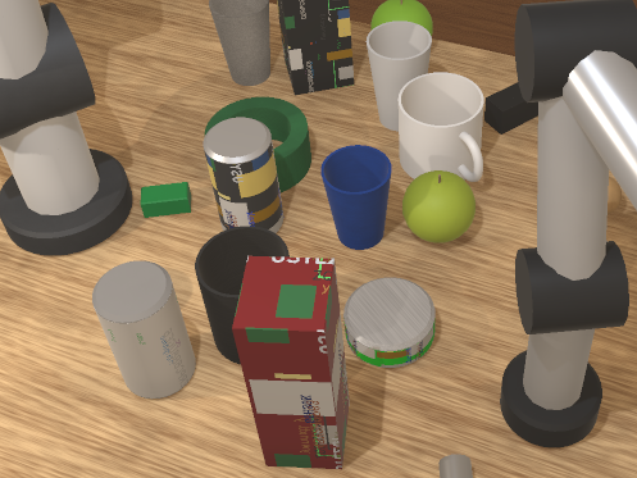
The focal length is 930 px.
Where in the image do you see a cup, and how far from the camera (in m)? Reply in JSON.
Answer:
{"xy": [358, 208], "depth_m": 0.905}

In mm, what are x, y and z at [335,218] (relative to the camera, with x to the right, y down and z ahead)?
(17, -21, 941)

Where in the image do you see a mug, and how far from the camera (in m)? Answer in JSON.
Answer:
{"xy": [441, 142], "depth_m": 0.968}

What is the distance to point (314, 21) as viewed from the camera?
3.486ft

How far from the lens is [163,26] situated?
1.254 metres

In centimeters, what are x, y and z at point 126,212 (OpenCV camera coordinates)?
(-20.3, -2.9, 101.1)

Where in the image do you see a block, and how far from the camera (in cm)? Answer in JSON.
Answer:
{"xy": [509, 109], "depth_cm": 103.9}

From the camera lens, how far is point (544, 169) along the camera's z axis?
2.113 feet

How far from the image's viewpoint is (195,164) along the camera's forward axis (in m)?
1.068

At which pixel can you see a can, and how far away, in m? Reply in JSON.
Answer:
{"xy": [145, 328], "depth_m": 0.785}

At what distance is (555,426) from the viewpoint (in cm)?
77.1

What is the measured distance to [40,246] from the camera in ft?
3.209

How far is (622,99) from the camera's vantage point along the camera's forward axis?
567mm

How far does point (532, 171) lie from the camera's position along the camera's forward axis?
101.9 centimetres
